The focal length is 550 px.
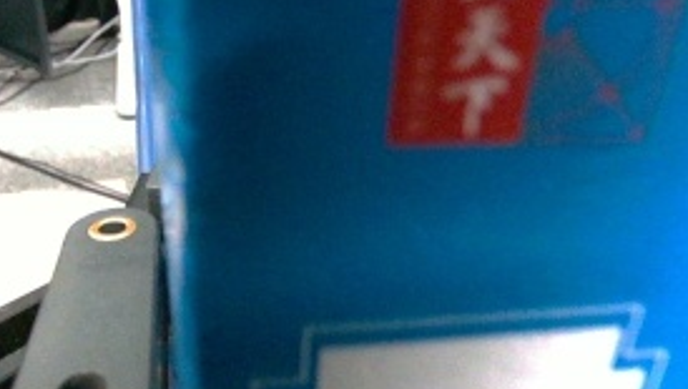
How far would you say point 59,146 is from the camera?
4.543ft

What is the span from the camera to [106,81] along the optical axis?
65.59 inches

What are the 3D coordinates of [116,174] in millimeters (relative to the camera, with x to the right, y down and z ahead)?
(-587, -51, 1348)

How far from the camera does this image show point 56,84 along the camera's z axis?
5.251ft

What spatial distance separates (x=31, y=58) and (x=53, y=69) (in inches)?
7.89

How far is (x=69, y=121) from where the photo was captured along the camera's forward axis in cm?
147.9

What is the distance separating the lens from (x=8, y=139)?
1369 mm

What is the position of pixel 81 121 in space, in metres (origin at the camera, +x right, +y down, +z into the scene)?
(-0.760, -0.209, 1.489)

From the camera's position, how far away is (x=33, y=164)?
51.38 inches

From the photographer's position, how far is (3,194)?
121.2cm

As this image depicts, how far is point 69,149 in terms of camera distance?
138.7cm

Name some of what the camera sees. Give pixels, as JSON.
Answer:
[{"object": "blue book", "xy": [445, 156]}]
